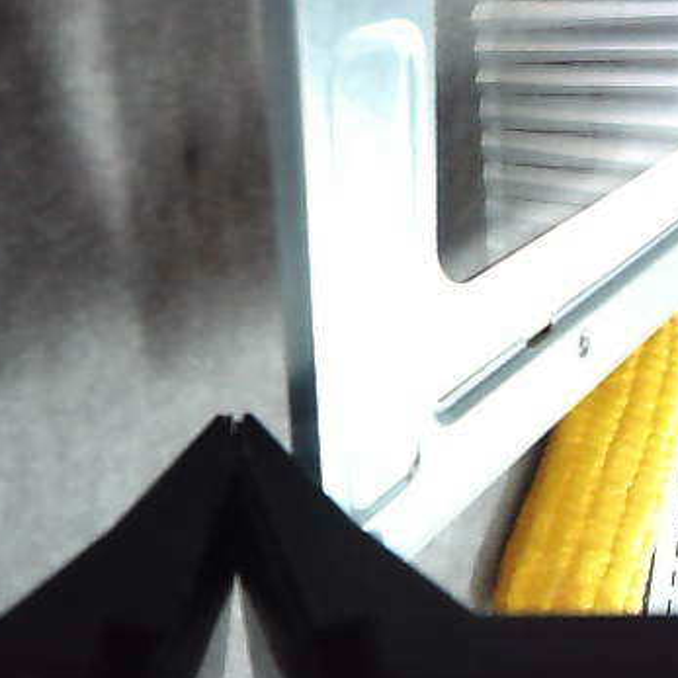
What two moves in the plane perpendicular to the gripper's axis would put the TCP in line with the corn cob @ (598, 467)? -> right 0.115 m, then down 0.089 m
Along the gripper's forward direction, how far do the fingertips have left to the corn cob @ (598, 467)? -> 0.138 m
